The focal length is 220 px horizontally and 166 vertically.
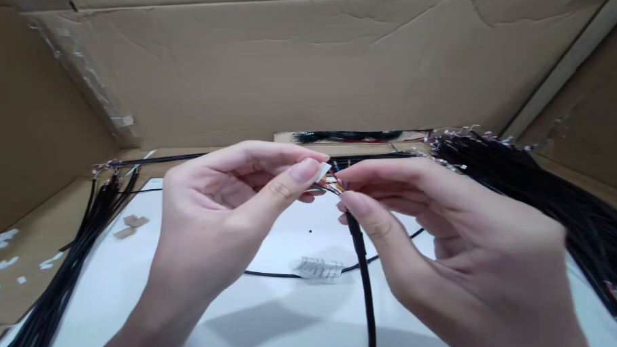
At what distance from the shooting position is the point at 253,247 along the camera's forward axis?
95mm

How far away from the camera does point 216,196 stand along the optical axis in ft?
0.40

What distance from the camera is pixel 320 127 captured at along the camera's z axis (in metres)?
0.64

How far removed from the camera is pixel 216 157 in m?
0.11

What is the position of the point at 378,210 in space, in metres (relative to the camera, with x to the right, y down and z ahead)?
(0.032, 0.022, 0.112)

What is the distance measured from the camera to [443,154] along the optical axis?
64.2 cm

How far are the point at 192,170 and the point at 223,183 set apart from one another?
0.86 inches

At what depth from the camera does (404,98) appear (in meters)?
0.59

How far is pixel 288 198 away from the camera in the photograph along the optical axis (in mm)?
107

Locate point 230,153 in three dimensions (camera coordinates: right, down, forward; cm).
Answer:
(-4.0, -1.4, 10.8)

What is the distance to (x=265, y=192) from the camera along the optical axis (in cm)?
10.4

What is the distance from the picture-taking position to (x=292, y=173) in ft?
0.36

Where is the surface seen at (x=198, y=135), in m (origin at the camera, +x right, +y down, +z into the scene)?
(-0.335, -0.153, 0.613)
